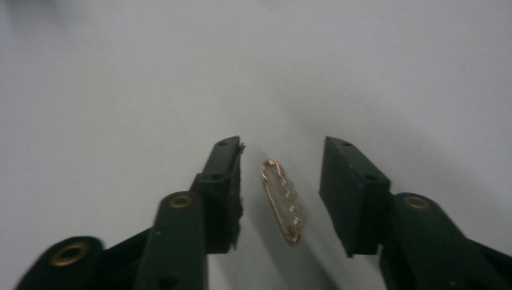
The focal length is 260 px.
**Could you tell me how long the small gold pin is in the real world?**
1.5 in.

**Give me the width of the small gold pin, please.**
0.5 in.

